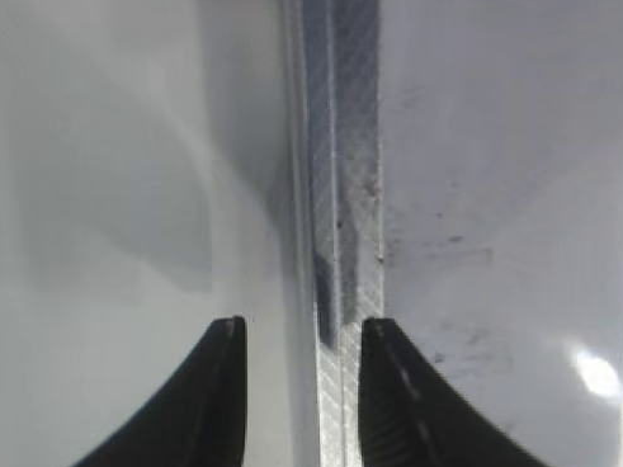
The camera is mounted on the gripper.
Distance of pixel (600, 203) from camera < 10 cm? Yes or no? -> no
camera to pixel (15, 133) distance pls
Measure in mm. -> Approximately 114 mm.
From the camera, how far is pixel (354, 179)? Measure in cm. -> It's 12.8 cm away.
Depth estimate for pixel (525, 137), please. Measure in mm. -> 135 mm, roughly.
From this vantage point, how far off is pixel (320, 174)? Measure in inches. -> Around 5.0 in.
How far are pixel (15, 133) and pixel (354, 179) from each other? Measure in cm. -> 6.6 cm or so.
